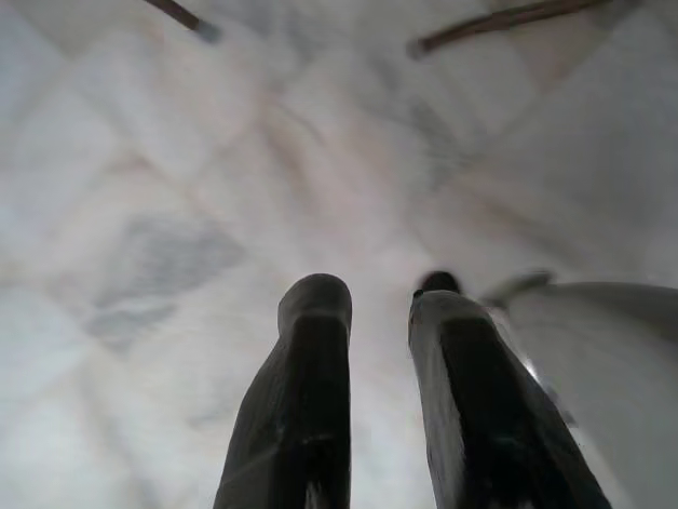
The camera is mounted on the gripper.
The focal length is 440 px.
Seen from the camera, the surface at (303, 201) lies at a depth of 67.6 cm.
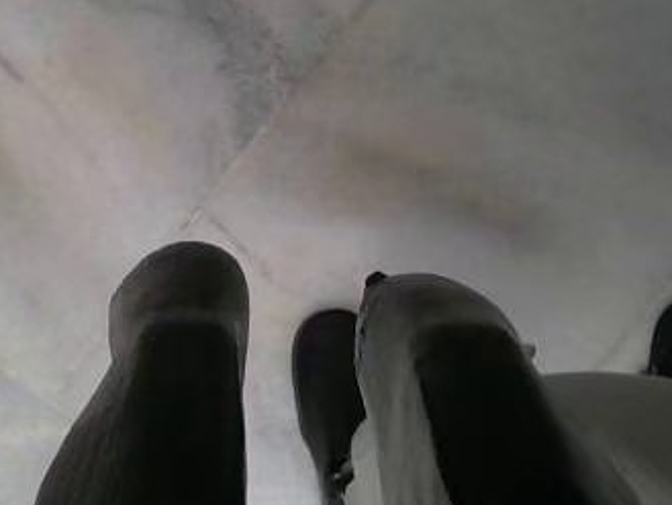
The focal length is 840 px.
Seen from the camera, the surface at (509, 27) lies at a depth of 69.1 cm.
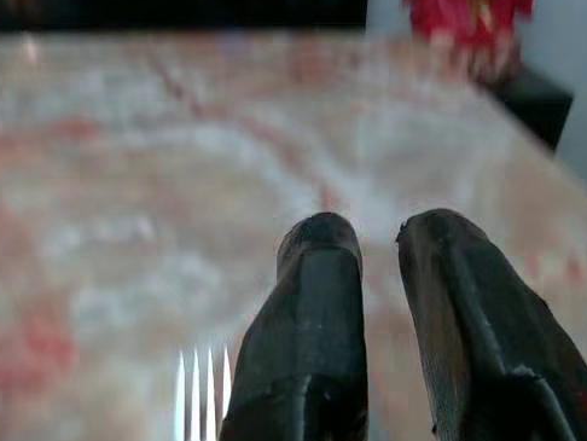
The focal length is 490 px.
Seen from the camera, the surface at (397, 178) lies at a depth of 37.8 cm.
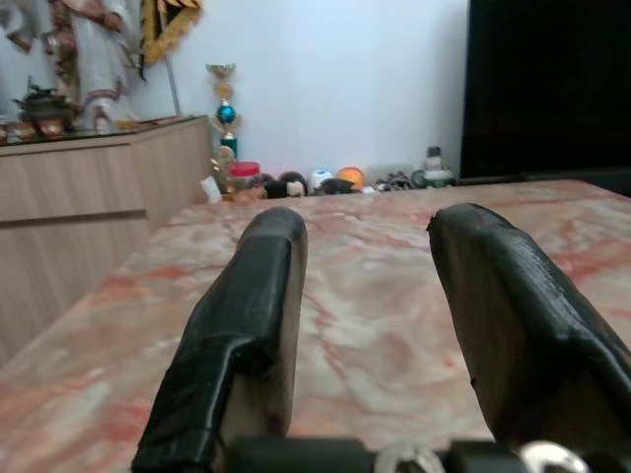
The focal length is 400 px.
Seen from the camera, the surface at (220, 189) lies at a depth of 139.0 cm.
